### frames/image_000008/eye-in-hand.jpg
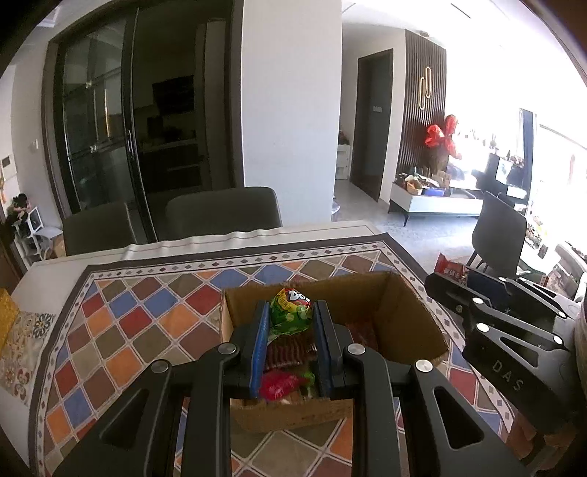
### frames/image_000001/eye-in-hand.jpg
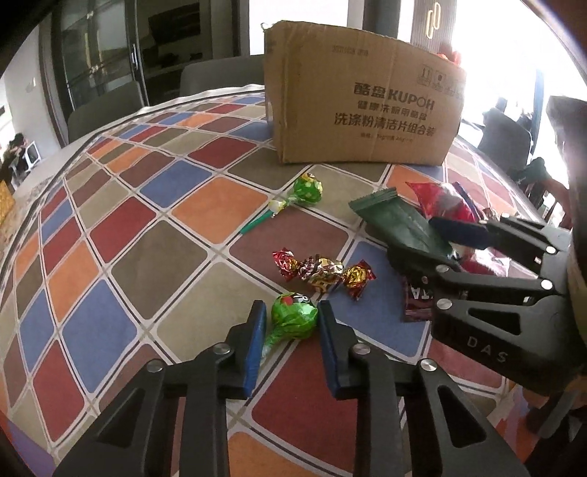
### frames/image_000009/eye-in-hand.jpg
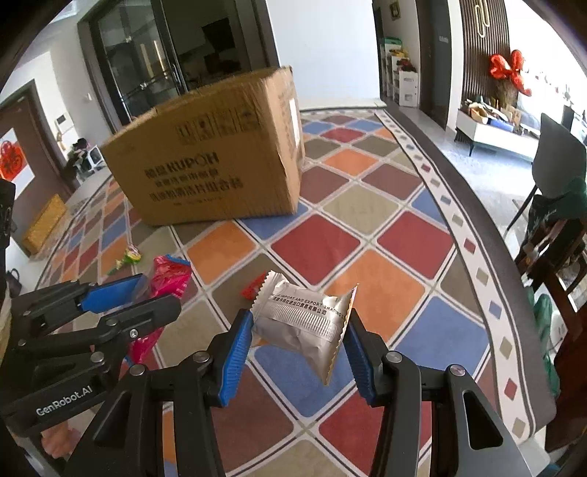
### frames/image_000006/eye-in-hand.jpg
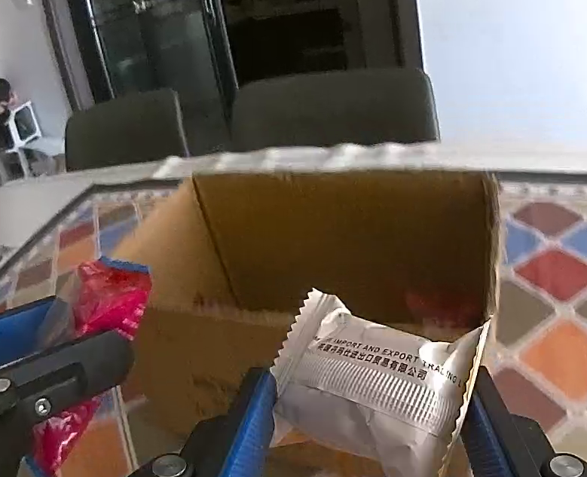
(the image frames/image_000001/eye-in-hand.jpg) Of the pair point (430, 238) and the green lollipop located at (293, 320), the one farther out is point (430, 238).
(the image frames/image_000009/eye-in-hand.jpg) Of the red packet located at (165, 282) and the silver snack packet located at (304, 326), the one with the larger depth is the red packet.
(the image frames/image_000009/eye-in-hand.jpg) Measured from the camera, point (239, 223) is 25.9 cm away.
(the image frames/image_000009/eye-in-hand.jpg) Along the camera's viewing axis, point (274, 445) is 10.9 cm out.
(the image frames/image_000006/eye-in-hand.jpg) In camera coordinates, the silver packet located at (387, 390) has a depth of 10.1 cm.
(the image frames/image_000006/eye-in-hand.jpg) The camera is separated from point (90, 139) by 104.9 cm.
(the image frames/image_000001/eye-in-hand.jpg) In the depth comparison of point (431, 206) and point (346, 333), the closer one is point (346, 333).
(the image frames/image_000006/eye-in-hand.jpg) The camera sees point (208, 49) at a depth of 168.2 cm.
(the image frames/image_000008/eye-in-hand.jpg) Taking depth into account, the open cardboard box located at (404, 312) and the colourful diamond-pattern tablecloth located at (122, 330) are 51.2 cm apart.
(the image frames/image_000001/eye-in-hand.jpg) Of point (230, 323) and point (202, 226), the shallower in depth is point (230, 323).
